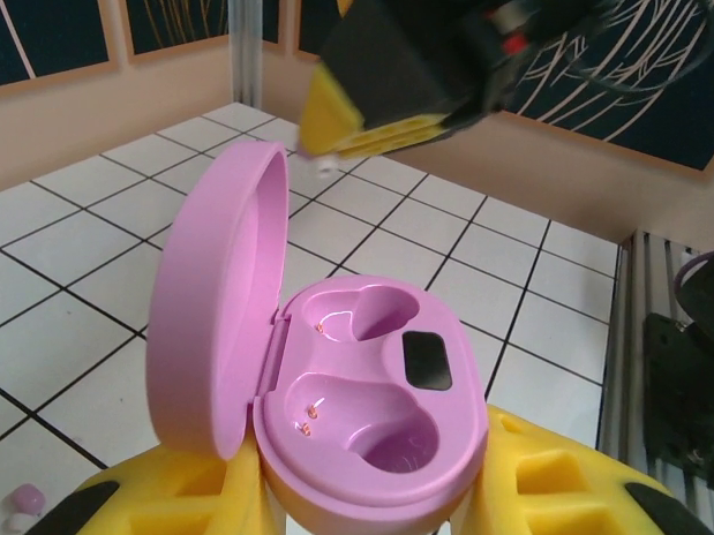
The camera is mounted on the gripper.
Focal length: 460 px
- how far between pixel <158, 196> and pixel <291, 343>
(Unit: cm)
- 56.3 centimetres
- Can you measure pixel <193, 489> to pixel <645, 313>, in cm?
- 60.3 centimetres
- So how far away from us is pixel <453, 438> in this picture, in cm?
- 7.0 centimetres
